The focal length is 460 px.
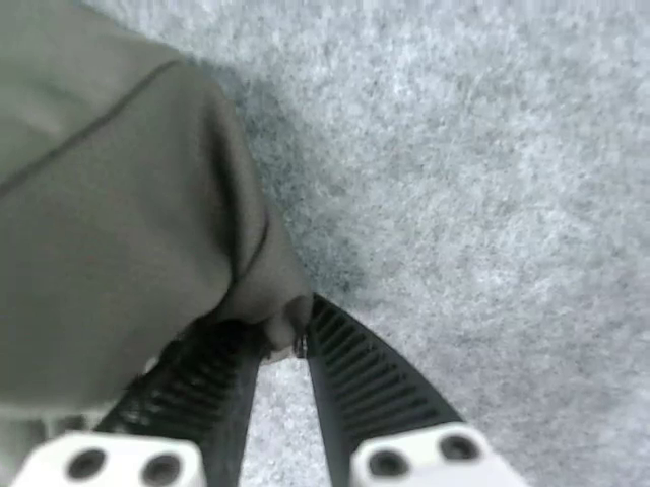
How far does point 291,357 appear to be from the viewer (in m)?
0.119

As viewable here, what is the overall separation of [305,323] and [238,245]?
2.7 centimetres

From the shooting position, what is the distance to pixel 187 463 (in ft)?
0.240

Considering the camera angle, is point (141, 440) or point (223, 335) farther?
point (223, 335)

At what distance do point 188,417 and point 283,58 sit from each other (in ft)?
0.253

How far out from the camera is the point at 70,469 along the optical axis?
0.072 meters

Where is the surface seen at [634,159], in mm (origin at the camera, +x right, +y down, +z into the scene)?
(74, -18, 109)

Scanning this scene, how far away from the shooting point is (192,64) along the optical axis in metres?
0.103

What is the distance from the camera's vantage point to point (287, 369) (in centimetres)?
13.1

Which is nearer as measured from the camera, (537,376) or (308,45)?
(308,45)

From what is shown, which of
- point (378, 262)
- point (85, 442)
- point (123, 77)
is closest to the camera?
point (85, 442)

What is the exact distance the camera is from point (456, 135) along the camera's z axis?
108 millimetres

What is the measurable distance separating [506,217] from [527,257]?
1.3 centimetres

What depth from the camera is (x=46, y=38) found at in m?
0.098

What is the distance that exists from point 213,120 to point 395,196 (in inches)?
1.82

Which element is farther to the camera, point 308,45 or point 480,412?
point 480,412

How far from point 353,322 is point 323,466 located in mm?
61

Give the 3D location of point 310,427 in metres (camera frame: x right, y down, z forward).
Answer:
(-0.003, 0.057, 0.139)

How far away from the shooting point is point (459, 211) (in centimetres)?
11.4

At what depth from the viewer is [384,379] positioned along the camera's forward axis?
0.095 m

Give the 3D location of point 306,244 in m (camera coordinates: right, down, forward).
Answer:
(-0.003, 0.002, 0.118)

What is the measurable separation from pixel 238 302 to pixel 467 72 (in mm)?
75

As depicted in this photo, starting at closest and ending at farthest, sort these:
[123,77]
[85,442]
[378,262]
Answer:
[85,442] < [123,77] < [378,262]
